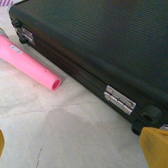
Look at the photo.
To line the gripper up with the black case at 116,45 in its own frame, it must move 2 inches up.
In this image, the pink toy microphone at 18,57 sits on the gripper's left.
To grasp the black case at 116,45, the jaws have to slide right.
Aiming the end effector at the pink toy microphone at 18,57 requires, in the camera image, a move up.
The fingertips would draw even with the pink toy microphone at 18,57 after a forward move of 5 inches.
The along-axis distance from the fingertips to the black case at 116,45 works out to 3 inches.
